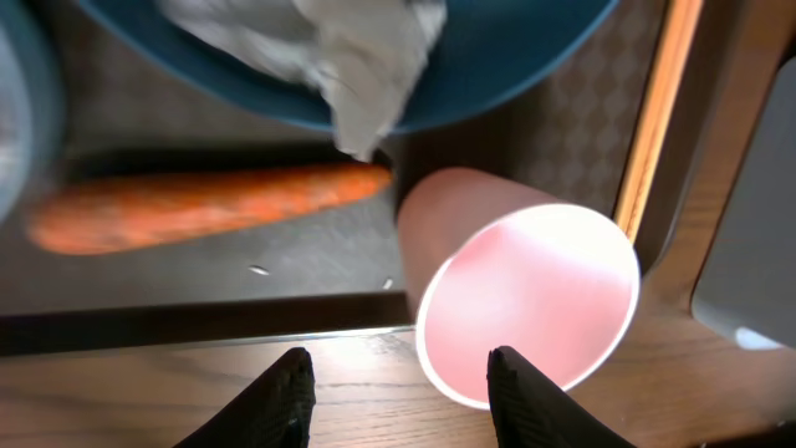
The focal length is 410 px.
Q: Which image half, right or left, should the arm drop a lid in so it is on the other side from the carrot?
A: right
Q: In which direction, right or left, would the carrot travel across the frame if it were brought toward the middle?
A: right
